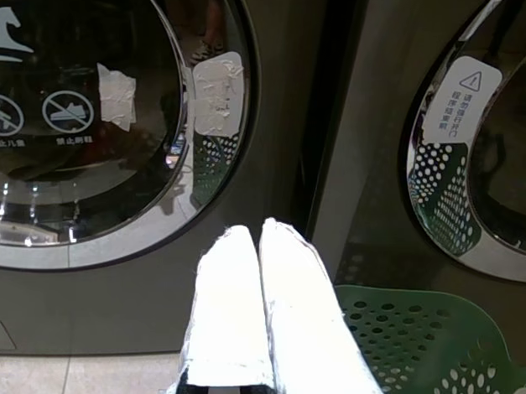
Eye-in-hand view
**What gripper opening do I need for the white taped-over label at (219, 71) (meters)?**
About 0.051 meters.

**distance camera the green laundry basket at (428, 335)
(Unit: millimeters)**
About 806 millimeters.

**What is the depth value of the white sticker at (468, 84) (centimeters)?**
About 51.4 centimeters.

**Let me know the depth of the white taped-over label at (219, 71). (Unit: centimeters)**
About 53.6 centimeters.

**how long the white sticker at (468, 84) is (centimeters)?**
About 9.0 centimeters.

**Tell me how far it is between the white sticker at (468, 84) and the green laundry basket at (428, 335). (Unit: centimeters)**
About 41.0 centimeters.

